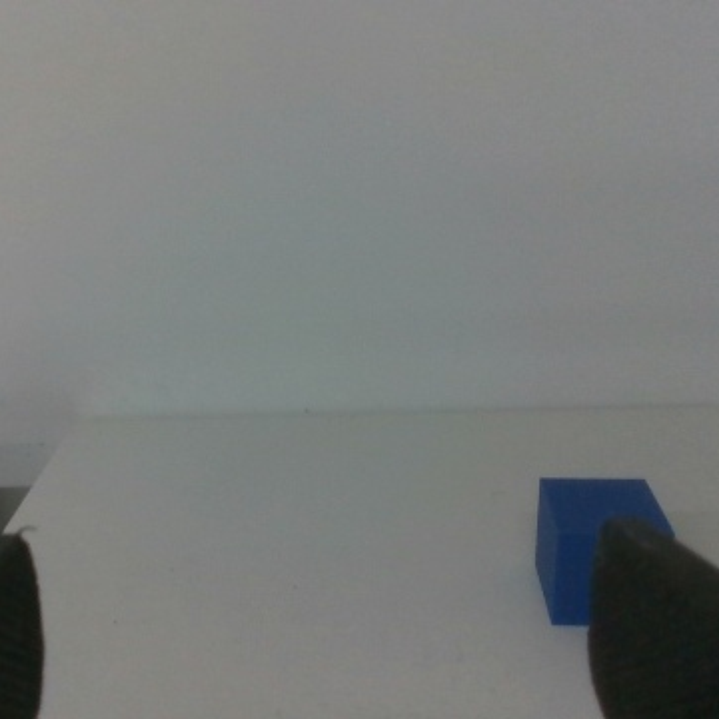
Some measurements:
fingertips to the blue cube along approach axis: 27.7 cm
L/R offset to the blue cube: 13.6 cm right
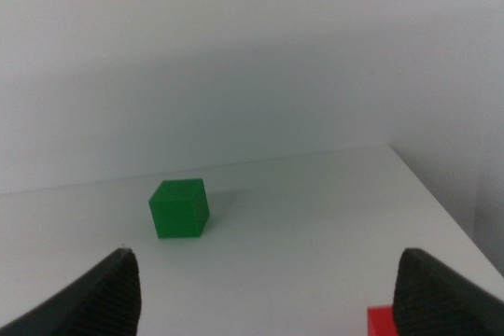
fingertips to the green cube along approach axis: 32.4 cm
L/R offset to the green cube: 8.0 cm left
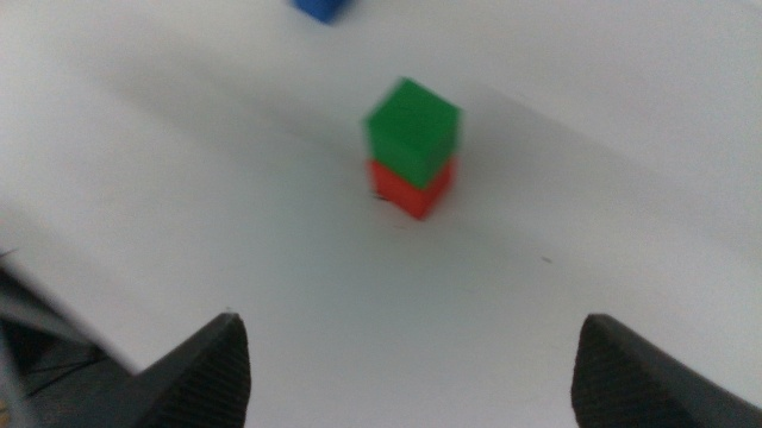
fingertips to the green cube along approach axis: 27.1 cm
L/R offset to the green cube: 1.3 cm right
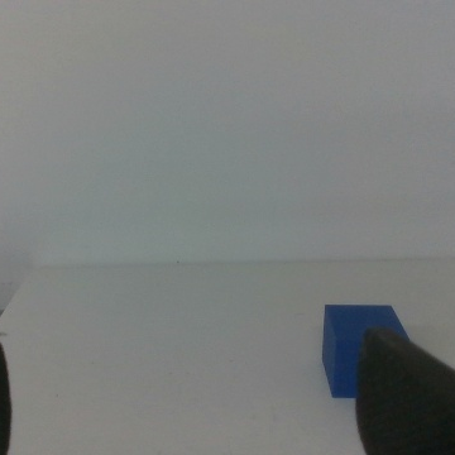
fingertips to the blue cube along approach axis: 27.9 cm
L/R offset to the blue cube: 13.5 cm right
